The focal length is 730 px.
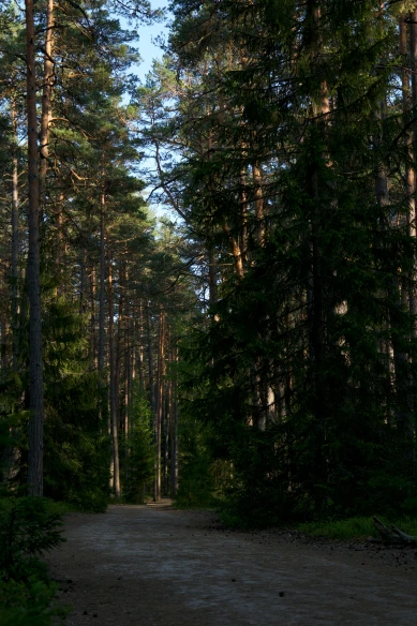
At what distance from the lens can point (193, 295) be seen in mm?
55675

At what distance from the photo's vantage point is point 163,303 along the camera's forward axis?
146 ft

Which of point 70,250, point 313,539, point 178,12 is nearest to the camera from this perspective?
point 313,539

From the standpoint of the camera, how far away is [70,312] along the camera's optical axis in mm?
24370

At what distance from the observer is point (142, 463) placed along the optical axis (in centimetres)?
4544

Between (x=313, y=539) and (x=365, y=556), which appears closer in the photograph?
(x=365, y=556)

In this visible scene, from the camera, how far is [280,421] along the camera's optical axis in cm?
1704

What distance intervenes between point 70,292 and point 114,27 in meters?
27.2

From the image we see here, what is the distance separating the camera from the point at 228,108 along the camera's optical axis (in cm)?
1833

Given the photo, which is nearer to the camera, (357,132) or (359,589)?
(359,589)

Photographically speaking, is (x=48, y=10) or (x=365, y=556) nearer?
(x=365, y=556)

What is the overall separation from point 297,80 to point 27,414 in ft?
41.9

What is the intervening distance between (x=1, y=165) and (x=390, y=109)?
15738 mm

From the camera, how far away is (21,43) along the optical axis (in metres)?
28.3

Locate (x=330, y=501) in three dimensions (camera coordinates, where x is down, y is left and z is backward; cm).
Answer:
(396, -257, -1546)

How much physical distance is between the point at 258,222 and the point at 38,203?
5.27m

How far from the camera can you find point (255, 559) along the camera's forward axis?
10.6 meters

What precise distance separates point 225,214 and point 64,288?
25.6 m

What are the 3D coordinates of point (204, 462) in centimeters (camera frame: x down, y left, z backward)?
(767, 22, -3759)

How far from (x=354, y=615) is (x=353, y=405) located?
932 centimetres

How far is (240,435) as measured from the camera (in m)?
16.1

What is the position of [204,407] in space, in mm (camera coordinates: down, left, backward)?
(2259, 103, -17446)

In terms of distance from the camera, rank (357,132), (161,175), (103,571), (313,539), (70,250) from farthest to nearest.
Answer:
1. (70,250)
2. (161,175)
3. (357,132)
4. (313,539)
5. (103,571)
